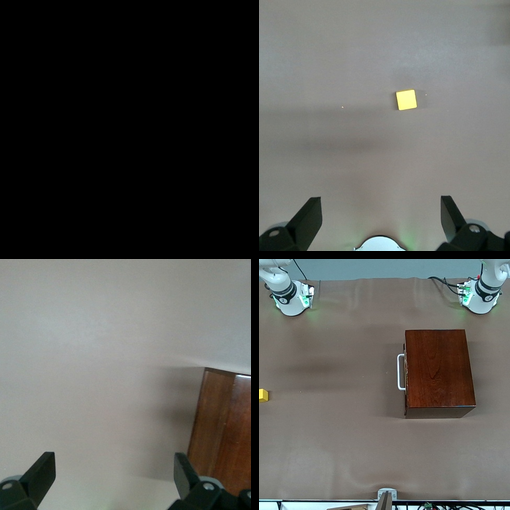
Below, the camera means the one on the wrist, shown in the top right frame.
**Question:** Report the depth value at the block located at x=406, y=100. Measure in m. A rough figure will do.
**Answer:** 0.55

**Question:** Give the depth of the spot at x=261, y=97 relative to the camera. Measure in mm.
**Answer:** 612

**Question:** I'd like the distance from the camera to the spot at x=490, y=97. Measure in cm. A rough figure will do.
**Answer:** 58

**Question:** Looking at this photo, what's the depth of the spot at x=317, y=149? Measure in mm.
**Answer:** 642

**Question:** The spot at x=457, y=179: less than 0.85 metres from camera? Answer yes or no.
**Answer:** yes

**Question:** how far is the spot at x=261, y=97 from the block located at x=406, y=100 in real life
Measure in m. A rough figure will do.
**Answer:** 0.43

